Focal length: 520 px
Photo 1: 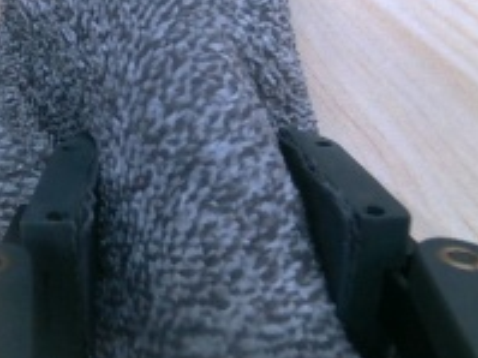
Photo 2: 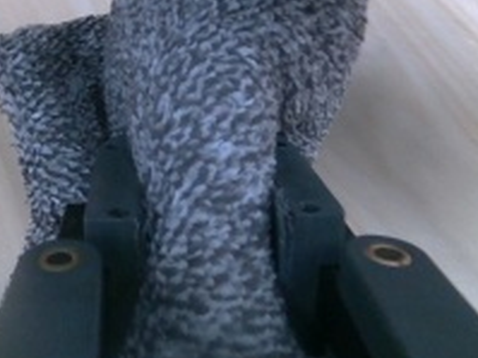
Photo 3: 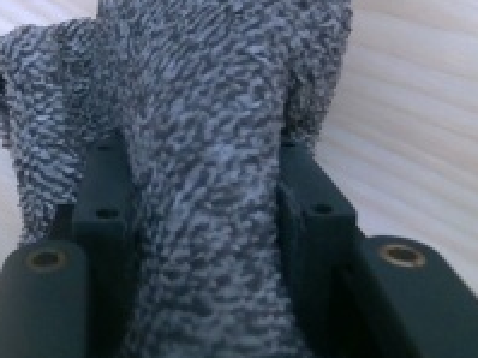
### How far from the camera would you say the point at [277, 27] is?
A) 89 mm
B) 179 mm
A)

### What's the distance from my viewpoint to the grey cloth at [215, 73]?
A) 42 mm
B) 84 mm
B)

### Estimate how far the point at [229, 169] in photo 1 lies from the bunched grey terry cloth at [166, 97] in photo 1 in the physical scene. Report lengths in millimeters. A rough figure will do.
16 mm

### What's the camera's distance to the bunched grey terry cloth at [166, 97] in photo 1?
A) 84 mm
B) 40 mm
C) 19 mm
A)

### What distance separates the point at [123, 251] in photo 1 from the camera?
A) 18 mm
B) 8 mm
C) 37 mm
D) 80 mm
D)

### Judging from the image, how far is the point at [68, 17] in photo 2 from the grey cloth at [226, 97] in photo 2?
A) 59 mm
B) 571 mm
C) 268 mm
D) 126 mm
D)

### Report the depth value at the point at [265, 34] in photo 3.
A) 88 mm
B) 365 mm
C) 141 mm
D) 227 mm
A)

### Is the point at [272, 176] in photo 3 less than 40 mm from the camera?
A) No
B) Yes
A)

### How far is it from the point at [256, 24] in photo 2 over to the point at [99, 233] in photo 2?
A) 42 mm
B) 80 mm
A)

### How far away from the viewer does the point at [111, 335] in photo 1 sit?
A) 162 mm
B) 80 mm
B)

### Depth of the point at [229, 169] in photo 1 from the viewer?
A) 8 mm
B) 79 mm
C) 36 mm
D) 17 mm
B)

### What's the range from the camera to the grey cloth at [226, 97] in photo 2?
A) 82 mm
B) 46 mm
A)

